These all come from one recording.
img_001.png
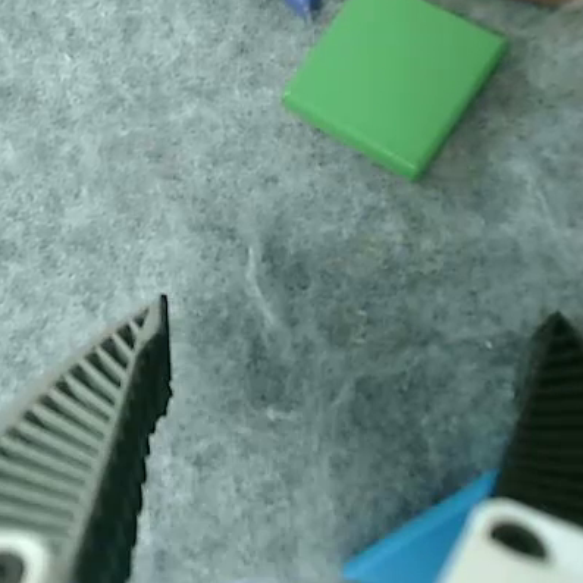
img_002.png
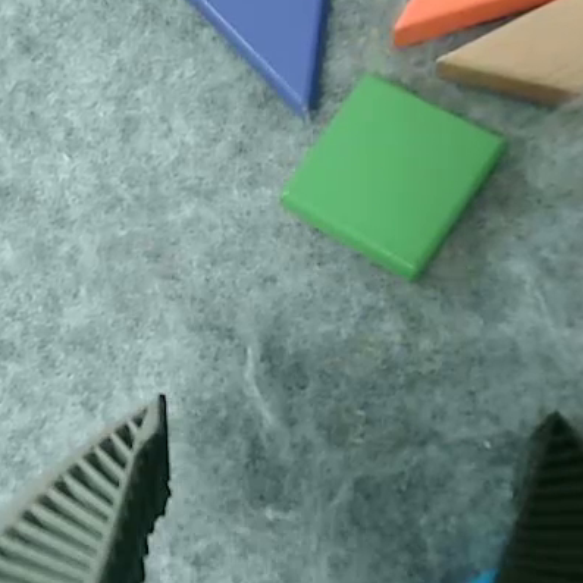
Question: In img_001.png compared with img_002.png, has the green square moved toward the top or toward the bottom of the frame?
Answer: toward the top

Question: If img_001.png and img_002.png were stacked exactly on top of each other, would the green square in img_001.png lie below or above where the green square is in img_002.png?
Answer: above

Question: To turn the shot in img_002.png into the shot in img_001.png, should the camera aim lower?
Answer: yes

